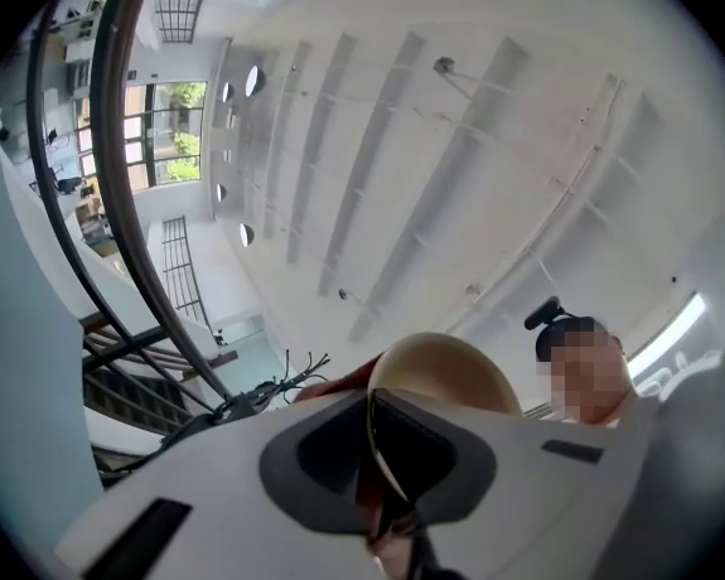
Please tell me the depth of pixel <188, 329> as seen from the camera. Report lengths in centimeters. 221.7
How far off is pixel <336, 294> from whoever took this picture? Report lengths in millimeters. 4654
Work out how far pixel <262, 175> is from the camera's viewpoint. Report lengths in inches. 190.9
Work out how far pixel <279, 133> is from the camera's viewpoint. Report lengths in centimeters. 389.1
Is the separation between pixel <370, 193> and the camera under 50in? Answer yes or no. No
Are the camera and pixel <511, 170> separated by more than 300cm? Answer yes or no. No
